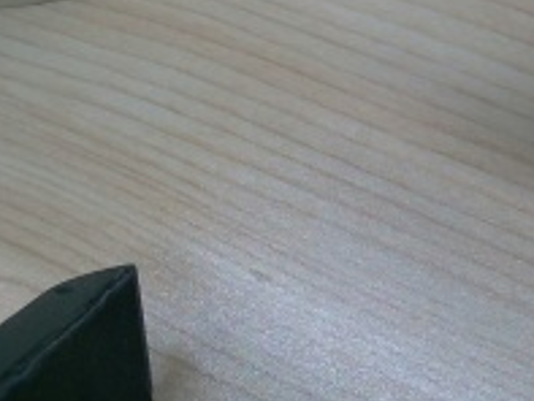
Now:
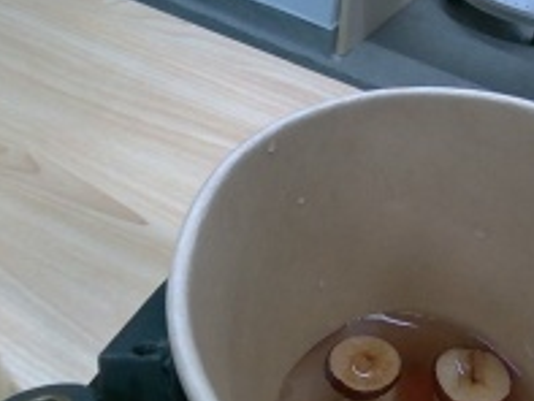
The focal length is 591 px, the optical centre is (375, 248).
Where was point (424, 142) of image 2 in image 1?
out of view
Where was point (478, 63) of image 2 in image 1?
out of view
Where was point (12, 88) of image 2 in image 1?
out of view
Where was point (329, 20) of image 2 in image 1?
out of view
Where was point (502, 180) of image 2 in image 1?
out of view
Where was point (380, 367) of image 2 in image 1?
out of view
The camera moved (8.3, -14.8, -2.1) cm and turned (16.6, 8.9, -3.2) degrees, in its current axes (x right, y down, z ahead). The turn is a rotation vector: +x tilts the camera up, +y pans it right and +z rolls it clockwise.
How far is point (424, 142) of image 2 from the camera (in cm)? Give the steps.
In image 1: out of view, so can't triangulate
Estimated depth ≈ 10.3 cm
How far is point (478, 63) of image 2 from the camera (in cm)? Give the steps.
In image 1: out of view, so can't triangulate
Estimated depth ≈ 174.4 cm
